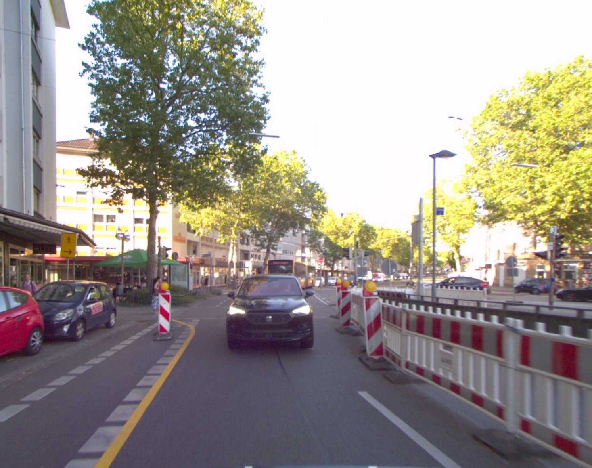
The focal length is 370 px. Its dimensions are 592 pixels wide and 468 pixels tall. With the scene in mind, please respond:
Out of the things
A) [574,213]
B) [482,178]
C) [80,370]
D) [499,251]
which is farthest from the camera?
[499,251]

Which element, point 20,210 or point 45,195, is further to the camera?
point 45,195

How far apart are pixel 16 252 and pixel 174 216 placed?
2257cm

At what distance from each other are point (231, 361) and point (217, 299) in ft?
57.8

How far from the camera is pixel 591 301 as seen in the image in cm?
2500

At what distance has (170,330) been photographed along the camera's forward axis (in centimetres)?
1100

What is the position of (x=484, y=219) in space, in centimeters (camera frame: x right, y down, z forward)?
(1791, -106, 3915)

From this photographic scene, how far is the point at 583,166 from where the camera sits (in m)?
32.7

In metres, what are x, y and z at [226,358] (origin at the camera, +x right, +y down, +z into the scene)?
(-1.50, 2.61, 7.34)

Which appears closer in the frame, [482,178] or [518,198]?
[518,198]

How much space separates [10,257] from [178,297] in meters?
7.93

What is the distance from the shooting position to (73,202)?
35870 mm

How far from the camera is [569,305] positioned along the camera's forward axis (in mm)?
21556

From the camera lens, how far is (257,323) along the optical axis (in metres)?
6.98

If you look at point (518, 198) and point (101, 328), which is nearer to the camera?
point (101, 328)

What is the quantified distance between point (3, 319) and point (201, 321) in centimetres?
793

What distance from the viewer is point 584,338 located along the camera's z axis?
18.2ft

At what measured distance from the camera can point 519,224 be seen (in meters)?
45.4

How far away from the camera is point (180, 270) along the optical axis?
79.6 ft

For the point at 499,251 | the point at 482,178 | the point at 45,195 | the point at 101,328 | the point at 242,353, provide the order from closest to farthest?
the point at 242,353, the point at 101,328, the point at 45,195, the point at 482,178, the point at 499,251

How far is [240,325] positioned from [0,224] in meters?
11.2

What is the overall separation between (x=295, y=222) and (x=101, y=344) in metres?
47.5

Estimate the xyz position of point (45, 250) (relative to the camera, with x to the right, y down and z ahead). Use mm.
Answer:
(-14122, 833, 18974)
